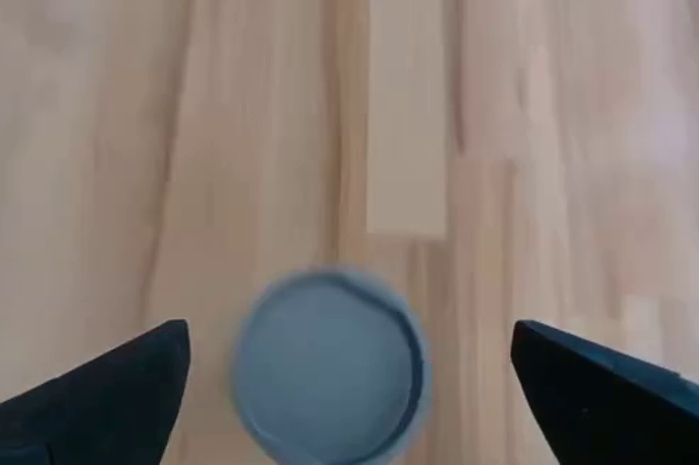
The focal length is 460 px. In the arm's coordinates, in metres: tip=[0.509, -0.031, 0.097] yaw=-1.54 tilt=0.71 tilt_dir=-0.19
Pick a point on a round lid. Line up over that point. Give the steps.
Round lid: at (331, 370)
Going straight down, the gripper lands at: (320, 358)
Gap right in the image ≈ 0.004 m
Gap up in the image ≈ -0.004 m
Image right, in the arm's axes = (cos(yaw), sin(yaw)) = (cos(-1.54), sin(-1.54)) = (0.031, -1.000)
Image up, in the arm's axes = (-sin(yaw), cos(yaw)) = (1.000, 0.031)
Move = gap right × image right + gap up × image up = 0.004 × (0.031, -1.000) + (-0.004) × (1.000, 0.031) = (-0.004, -0.004) m
Goal = tip + move = (0.509, -0.031) + (-0.004, -0.004) = (0.505, -0.035) m
Length of the move = √((-0.004)² + (-0.004)²) = 0.006 m
Lined up to begin with (within 0.02 m)? 0.006 < 0.02, so yes
